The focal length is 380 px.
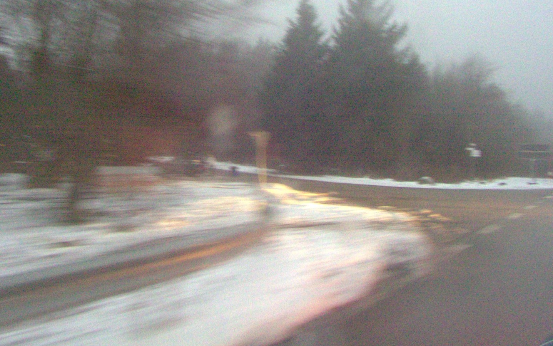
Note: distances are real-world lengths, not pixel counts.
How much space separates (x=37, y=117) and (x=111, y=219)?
2.50 meters

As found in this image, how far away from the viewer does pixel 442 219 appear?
9.75 metres

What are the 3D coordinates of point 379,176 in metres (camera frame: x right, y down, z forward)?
(8.45, 0.25, 32.60)

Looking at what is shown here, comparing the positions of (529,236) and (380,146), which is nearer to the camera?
(529,236)

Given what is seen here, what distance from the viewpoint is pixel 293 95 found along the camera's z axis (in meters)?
41.5

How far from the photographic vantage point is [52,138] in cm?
714

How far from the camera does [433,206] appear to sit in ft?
41.5

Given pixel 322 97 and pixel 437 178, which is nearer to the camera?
pixel 437 178

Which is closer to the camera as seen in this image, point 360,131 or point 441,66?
point 360,131

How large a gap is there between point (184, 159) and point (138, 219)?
324 centimetres

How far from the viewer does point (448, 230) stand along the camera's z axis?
841 centimetres

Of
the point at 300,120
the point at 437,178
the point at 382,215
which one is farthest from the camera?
the point at 300,120

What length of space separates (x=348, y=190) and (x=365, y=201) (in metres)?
4.23

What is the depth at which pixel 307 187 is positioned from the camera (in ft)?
65.0

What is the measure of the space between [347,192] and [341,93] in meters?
24.6

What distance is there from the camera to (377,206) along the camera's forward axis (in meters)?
12.4

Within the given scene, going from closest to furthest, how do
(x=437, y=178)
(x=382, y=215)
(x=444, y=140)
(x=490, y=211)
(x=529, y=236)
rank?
(x=529, y=236) → (x=382, y=215) → (x=490, y=211) → (x=437, y=178) → (x=444, y=140)

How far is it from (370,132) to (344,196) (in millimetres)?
26124

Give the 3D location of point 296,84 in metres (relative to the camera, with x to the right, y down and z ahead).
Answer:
(1.99, -8.82, 39.65)

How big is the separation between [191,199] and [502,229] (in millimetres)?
8132

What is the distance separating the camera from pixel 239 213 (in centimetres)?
973

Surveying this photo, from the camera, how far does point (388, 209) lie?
1187 cm

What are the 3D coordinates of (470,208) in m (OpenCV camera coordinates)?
(5.82, 1.02, 12.16)
